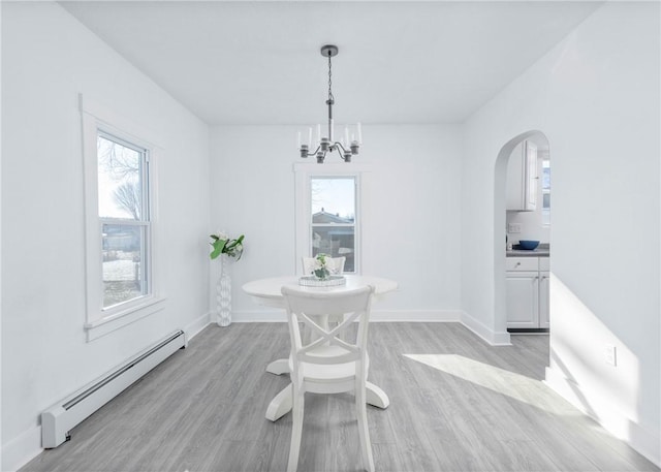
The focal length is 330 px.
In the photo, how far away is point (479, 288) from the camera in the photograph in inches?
153

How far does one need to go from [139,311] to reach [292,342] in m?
1.85

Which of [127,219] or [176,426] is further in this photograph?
[127,219]

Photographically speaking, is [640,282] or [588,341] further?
[588,341]

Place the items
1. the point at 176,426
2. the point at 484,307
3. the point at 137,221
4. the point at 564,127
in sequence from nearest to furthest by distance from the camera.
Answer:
the point at 176,426 → the point at 564,127 → the point at 137,221 → the point at 484,307

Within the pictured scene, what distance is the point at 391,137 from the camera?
14.5ft

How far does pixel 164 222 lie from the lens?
131 inches

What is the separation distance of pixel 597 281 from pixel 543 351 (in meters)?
1.50

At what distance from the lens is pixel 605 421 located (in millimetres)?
2031

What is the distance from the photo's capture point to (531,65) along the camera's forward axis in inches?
110

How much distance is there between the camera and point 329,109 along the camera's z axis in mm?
2676

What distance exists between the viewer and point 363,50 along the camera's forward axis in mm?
2541

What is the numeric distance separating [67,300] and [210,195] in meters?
2.58

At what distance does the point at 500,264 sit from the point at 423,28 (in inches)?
96.1

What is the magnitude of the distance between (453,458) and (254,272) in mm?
3247

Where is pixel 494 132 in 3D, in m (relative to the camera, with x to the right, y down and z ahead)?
(1.75, -1.10, 3.52)

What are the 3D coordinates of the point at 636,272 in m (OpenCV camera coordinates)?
(1.72, 0.20, 1.85)

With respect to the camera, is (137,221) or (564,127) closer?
(564,127)

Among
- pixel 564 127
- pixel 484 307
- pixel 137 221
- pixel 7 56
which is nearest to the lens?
pixel 7 56

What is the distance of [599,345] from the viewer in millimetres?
2104

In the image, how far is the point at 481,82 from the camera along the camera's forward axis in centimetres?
315

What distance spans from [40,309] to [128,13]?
1.88m

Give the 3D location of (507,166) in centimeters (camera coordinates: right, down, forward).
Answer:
(209, -81, 388)
